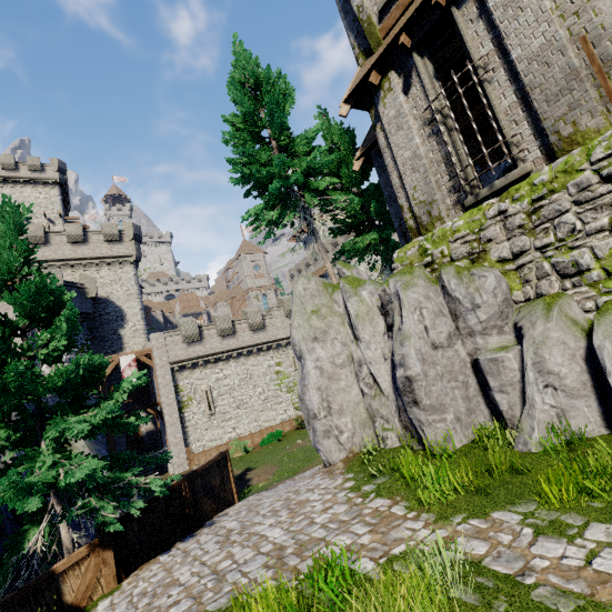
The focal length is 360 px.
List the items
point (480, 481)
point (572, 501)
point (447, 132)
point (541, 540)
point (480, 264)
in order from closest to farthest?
point (541, 540), point (572, 501), point (480, 481), point (480, 264), point (447, 132)

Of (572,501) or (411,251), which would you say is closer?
(572,501)

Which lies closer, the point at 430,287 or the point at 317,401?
the point at 430,287

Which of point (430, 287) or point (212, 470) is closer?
point (430, 287)

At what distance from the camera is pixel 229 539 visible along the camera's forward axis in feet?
24.4

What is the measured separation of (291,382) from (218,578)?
28742mm

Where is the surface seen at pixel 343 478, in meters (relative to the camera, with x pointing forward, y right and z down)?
(8.18, 0.85, 3.86)

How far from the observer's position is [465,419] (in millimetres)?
7643

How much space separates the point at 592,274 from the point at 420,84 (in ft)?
23.5

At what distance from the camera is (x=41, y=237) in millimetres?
31655

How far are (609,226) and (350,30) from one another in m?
11.0

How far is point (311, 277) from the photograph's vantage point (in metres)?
14.3

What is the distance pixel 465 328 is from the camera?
26.1 ft

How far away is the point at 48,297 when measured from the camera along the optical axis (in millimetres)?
9780

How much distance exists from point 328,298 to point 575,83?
8.77 m

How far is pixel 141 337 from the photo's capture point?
113ft

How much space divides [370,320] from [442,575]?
743cm

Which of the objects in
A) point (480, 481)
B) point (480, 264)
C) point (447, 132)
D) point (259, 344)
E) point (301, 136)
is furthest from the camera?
point (259, 344)

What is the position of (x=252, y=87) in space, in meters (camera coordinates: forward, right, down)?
(15.85, -2.43, -10.04)

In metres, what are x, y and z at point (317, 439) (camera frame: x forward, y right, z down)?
(10.01, 0.31, 3.67)

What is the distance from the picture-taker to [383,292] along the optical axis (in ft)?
32.6

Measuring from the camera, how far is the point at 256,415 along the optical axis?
31681 millimetres

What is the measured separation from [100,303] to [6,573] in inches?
1101
